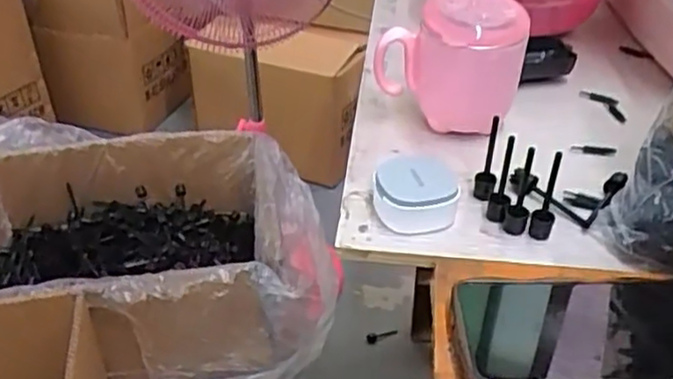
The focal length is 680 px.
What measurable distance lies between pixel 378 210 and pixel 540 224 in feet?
0.347

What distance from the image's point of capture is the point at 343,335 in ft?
4.270

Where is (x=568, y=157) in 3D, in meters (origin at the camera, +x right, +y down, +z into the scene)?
(0.176, -0.024, 0.525)

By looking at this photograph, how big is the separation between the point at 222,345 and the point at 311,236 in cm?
25.5

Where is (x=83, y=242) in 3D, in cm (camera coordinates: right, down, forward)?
(-38.5, 8.0, 103.1)

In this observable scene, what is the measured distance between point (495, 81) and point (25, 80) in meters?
1.513

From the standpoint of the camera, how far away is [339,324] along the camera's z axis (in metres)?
1.331

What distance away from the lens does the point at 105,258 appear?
3.283 ft

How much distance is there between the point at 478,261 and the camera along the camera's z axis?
43.1cm

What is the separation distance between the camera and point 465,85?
1.806ft

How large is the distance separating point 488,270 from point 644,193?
0.108 meters

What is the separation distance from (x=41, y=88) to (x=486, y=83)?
1.522m

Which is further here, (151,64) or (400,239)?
(151,64)

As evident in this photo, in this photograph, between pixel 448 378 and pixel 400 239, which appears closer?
pixel 448 378

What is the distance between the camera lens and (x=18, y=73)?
172.1 centimetres

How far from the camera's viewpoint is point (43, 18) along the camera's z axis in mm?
1780

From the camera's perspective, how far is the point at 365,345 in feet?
4.245

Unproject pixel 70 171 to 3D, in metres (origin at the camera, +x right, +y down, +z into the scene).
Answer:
(-0.422, -0.029, 1.075)

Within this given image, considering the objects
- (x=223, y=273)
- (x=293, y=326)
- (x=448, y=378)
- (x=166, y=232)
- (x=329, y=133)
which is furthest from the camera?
(x=329, y=133)

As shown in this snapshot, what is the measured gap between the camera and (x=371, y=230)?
454 millimetres

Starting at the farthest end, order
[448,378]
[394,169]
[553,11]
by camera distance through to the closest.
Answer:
[553,11] → [394,169] → [448,378]

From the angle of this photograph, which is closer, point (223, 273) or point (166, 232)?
point (223, 273)

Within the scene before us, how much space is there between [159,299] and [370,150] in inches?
14.93
